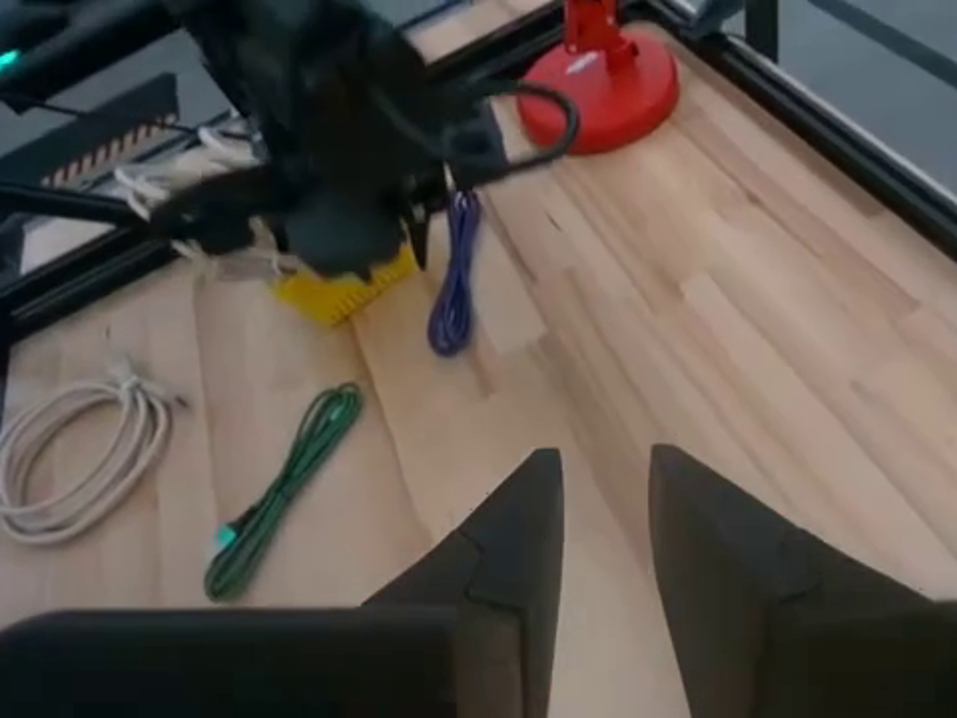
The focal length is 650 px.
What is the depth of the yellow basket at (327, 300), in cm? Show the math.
Actual size ≈ 10.1 cm
Edge pixels: (292, 305), (413, 272)
Size in the image = √((413 - 292)² + (305 - 272)²) = 125 px
Distance from the camera = focal length × actual size / size in the image = 650 × 10.1 / 125 = 52.5 cm
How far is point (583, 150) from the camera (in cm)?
56.3
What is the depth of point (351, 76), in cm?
23.4
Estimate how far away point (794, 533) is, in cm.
7.4
